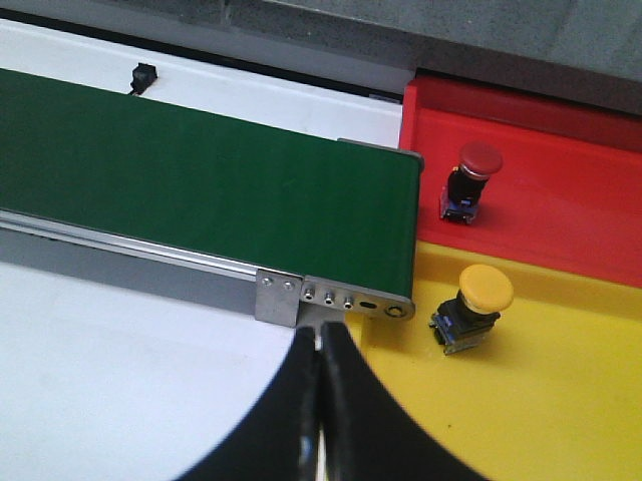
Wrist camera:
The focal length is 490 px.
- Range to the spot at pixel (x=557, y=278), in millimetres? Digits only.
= 415
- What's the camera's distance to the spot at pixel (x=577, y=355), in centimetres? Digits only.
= 40.1
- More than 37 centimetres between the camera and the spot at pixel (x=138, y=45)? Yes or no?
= Yes.
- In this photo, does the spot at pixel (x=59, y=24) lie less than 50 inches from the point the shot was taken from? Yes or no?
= Yes.
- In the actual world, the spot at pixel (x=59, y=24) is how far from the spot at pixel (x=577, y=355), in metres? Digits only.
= 0.682
